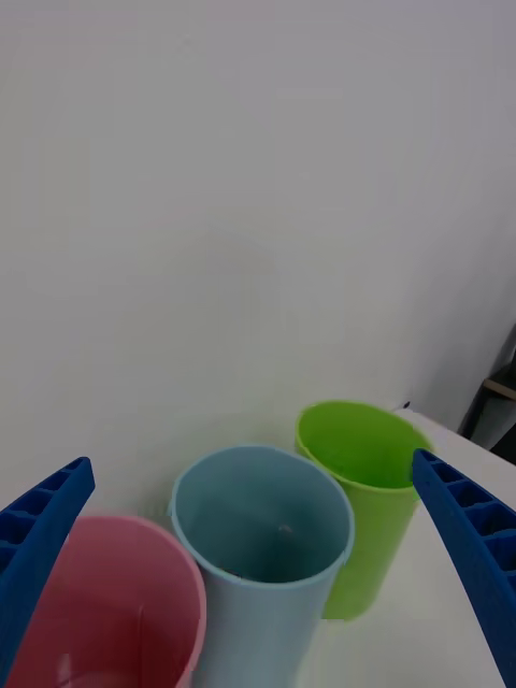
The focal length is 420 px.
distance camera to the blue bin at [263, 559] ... 50 centimetres
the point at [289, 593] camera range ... 32 centimetres
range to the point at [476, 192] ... 83 centimetres
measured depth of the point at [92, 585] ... 36 centimetres
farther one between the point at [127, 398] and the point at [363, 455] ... The point at [363, 455]
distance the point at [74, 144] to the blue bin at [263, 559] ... 47 centimetres
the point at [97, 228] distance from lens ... 37 centimetres
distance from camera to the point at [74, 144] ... 33 centimetres
